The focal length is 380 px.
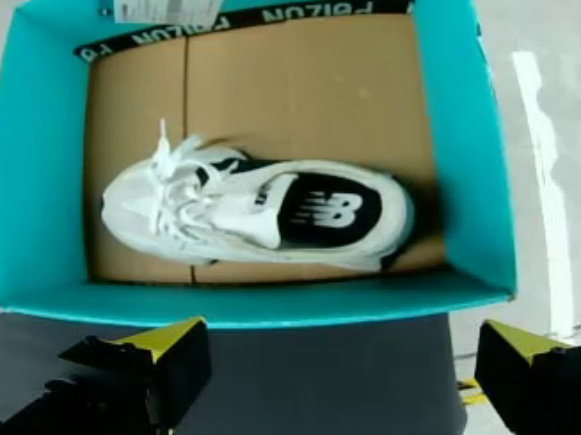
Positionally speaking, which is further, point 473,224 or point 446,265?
point 446,265

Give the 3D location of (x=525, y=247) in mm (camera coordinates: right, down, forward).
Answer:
(752, 110, 1049)

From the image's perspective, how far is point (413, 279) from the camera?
307 mm

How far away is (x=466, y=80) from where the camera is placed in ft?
0.756

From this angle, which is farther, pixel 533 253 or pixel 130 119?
pixel 533 253

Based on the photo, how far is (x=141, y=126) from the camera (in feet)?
1.283

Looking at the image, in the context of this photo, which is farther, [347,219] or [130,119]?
[130,119]

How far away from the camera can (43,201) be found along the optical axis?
0.329 m

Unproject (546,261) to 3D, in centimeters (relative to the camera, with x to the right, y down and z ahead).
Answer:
(83.7, 16.3, 103.4)

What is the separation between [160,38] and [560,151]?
125.9 centimetres

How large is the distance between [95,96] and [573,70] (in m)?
1.477

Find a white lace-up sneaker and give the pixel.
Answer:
(254, 210)

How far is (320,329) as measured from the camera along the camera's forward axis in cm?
36.0

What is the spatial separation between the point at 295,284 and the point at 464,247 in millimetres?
158

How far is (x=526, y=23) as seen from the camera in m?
1.056

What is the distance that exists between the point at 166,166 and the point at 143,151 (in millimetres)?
118

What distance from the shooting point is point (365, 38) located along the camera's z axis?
0.357 metres

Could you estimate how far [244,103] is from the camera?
376 millimetres
